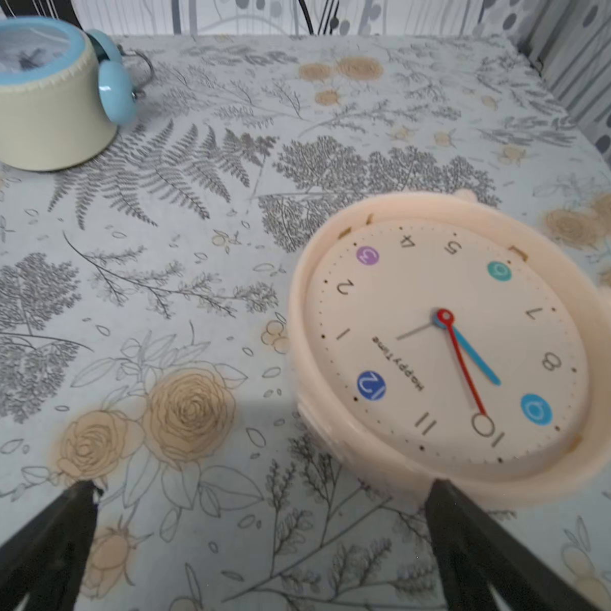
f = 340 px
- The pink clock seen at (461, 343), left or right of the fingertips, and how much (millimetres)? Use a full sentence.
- The left/right displacement of the pink clock seen at (461, 343) relative to the tool tip is 76 millimeters right.
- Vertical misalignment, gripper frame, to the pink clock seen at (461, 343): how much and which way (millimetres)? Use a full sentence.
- Relative to where the jaws point in the wrist view, the pink clock seen at (461, 343) is 17 millimeters up.
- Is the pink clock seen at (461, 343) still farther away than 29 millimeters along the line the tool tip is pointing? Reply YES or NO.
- YES
